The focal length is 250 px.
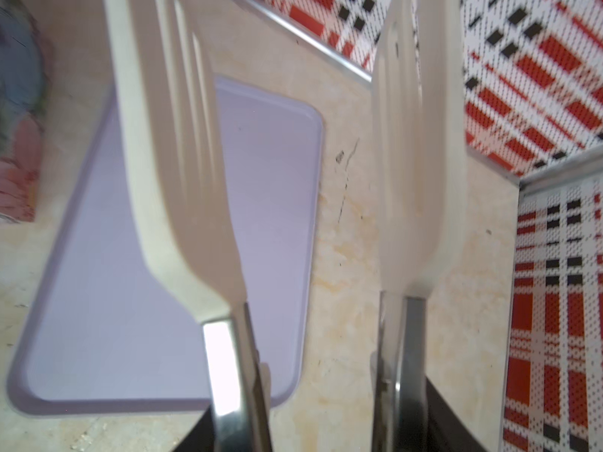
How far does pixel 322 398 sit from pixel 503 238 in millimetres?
415

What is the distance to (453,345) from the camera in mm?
371

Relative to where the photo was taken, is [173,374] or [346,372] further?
[346,372]

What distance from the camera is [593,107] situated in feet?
1.180

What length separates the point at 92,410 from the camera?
26.1 centimetres

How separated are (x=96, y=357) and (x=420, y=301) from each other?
1.080ft

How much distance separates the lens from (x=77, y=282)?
0.925 feet

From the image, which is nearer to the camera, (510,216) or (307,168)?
(307,168)

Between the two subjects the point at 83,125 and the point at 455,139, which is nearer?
the point at 455,139

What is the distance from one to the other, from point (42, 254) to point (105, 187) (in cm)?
8.3

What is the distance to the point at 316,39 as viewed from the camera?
1.508 ft

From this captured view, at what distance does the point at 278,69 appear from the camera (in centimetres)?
39.9

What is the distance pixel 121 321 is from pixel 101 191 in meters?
0.135

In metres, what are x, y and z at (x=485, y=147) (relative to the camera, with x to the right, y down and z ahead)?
(0.384, -0.152, 0.492)

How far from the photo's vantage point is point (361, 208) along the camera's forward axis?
0.381 meters

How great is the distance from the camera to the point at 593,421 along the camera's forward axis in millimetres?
316

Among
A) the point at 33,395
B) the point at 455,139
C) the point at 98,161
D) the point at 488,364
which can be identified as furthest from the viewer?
the point at 488,364

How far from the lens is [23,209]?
277mm

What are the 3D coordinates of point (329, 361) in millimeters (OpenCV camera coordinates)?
(37, 162, 324)

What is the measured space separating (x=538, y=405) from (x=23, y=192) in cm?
72.7

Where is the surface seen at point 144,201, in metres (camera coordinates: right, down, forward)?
(-0.030, -0.004, 0.052)

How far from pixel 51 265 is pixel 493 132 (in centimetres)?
68.8

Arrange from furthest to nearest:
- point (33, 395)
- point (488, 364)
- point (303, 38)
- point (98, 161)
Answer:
point (303, 38)
point (488, 364)
point (98, 161)
point (33, 395)
